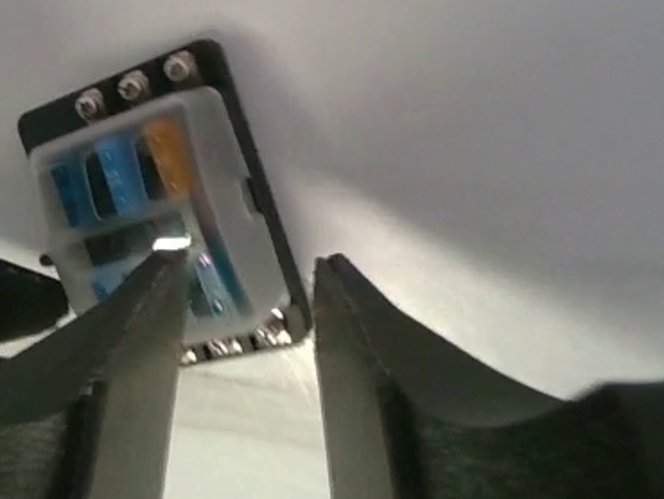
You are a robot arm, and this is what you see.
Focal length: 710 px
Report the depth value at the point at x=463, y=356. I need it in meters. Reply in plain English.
Looking through the camera, the point at x=463, y=356 is about 0.09 m away.
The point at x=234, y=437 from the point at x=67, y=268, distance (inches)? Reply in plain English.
Straight-line distance, the point at x=234, y=437 to the point at x=67, y=268: 3 in.
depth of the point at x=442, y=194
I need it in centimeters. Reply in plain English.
The distance between the lens and the point at x=442, y=194 is 17 cm.
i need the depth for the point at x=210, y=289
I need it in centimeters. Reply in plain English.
The point at x=210, y=289 is at a depth of 17 cm.
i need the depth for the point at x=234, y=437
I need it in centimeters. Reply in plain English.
The point at x=234, y=437 lies at roughly 21 cm from the camera.
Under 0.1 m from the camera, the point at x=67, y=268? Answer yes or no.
No
